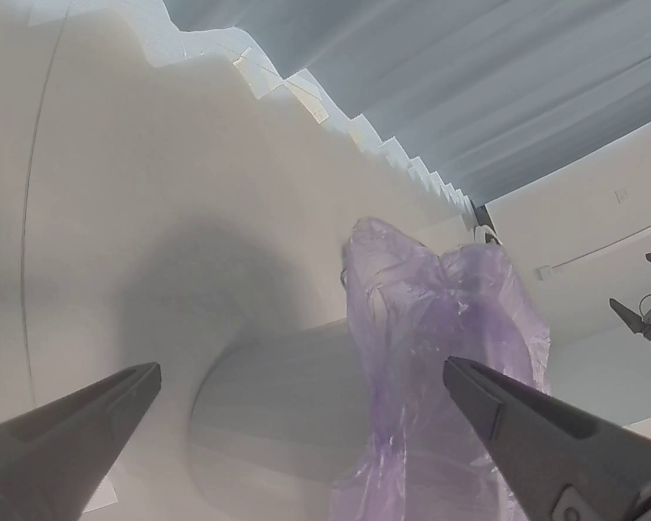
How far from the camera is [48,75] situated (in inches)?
7.53

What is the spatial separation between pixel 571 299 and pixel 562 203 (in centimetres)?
62.2

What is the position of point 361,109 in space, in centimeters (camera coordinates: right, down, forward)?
(8.8, -34.0, 64.4)

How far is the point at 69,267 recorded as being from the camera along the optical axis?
0.628ft

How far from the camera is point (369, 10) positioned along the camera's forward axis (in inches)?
14.64

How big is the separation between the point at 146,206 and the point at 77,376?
165 mm

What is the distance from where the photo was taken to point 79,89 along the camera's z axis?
0.220 m

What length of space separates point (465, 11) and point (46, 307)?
73.1cm

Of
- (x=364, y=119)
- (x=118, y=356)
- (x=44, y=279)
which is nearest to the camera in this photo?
(x=44, y=279)

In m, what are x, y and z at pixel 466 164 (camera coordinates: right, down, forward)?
(0.586, -0.378, 1.165)

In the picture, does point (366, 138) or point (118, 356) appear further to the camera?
point (366, 138)

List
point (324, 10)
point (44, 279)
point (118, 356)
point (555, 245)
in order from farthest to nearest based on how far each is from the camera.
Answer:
1. point (555, 245)
2. point (324, 10)
3. point (118, 356)
4. point (44, 279)

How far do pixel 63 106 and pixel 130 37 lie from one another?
0.160 m

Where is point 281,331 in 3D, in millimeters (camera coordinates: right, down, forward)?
(-51, 84, 358)

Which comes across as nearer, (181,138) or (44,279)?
(44,279)

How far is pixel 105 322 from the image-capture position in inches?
8.09

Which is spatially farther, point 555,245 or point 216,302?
point 555,245

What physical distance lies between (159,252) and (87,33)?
0.924 feet

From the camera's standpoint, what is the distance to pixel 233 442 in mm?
201

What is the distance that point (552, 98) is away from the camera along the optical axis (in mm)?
777

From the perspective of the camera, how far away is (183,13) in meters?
0.290

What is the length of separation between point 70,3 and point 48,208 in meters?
0.277

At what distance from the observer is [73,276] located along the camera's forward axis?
0.630 ft
